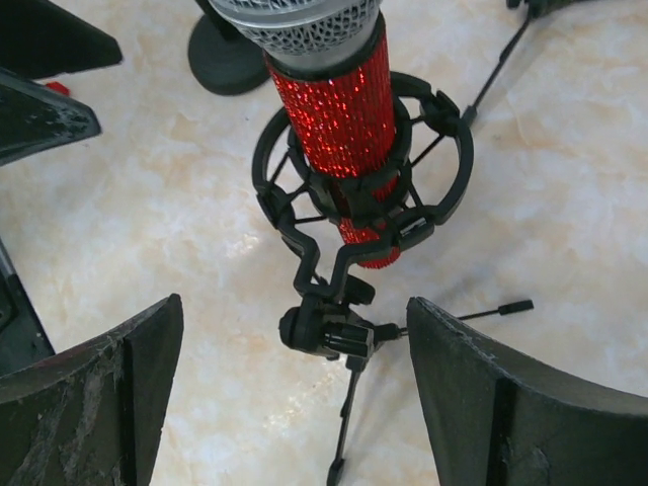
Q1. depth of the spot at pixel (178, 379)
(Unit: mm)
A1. around 383 mm

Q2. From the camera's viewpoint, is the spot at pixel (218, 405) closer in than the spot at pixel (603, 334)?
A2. no

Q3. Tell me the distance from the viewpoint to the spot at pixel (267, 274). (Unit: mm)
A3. around 383 mm

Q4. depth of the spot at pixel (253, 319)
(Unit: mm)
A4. around 377 mm

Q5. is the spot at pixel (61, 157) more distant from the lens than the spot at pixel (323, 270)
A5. yes

